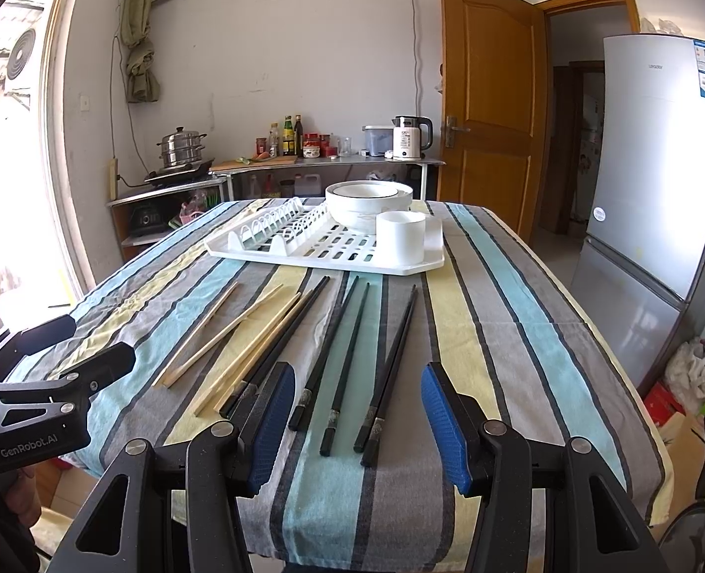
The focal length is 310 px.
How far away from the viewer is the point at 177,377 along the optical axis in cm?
23.5

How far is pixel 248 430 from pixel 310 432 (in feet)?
0.462

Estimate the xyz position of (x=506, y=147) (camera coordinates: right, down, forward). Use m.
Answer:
(0.931, -0.849, 1.553)

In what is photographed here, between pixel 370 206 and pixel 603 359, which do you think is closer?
pixel 603 359

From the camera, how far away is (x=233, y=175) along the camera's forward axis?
139.7 centimetres

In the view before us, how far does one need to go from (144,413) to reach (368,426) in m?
0.186

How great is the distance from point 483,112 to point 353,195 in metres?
1.409

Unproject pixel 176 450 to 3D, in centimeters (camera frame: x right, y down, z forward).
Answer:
(-5.0, 4.6, 6.6)

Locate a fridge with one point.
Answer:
(655, 183)

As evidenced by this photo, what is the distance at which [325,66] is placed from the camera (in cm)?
151.4

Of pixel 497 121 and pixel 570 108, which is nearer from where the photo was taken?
pixel 497 121

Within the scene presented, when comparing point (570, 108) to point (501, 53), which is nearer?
point (501, 53)

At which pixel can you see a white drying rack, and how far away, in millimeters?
(318, 248), 477 millimeters

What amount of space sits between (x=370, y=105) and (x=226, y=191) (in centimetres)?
102.9

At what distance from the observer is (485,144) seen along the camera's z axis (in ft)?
5.017

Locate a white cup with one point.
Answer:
(400,237)

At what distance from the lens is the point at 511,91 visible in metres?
1.370

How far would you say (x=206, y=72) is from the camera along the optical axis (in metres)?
1.398

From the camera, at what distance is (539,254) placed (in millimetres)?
2273

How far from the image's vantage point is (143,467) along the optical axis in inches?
2.08
